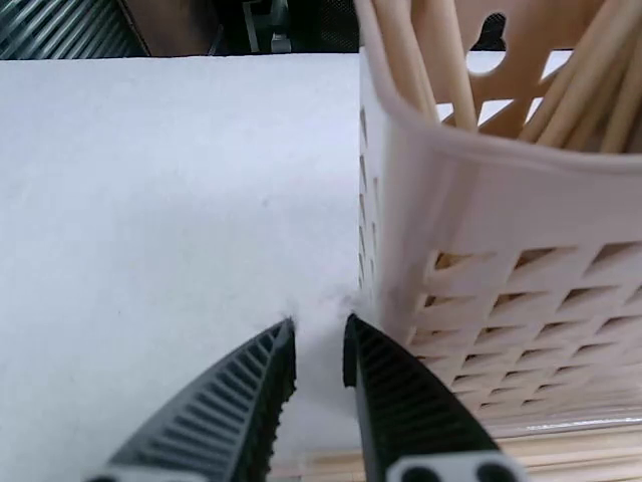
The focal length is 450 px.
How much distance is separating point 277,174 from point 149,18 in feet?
2.967

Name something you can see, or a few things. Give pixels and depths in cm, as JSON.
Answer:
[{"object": "white lattice basket", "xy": [482, 252], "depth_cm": 9.2}, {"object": "table", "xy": [151, 201], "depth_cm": 28.8}]

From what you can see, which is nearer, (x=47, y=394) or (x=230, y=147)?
(x=47, y=394)

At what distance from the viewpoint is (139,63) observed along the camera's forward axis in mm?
390

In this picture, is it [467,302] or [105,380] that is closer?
[467,302]

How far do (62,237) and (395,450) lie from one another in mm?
258

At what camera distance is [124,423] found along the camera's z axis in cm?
20.2

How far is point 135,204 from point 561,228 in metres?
0.260

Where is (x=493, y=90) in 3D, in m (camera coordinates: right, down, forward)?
(0.051, -0.045, 0.135)

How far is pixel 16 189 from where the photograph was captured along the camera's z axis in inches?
11.82

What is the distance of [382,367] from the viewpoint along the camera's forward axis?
0.108 m

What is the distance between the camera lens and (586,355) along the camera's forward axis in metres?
0.140

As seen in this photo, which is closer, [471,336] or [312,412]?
[471,336]

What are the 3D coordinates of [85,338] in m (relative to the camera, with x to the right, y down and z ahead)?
(-0.119, 0.049, 0.230)

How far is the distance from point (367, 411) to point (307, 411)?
0.118 m

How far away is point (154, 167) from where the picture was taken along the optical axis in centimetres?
30.8

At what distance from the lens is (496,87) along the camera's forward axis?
0.443ft

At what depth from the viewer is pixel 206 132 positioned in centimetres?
33.0
